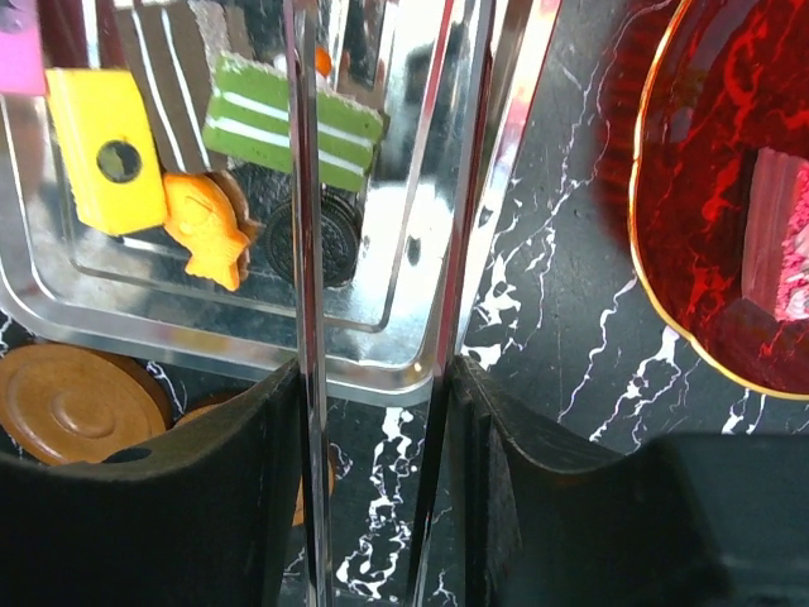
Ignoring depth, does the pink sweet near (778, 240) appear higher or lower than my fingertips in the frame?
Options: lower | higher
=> higher
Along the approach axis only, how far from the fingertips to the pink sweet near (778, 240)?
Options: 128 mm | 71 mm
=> 71 mm
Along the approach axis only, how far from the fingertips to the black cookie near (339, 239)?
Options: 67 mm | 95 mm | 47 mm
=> 95 mm
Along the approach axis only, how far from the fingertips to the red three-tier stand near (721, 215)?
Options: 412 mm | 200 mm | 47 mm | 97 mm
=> 97 mm
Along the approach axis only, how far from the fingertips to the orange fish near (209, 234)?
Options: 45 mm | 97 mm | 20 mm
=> 97 mm
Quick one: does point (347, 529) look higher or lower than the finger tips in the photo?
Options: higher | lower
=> lower
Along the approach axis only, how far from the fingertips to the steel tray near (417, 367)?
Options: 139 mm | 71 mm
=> 71 mm
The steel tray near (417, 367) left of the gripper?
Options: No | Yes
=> No
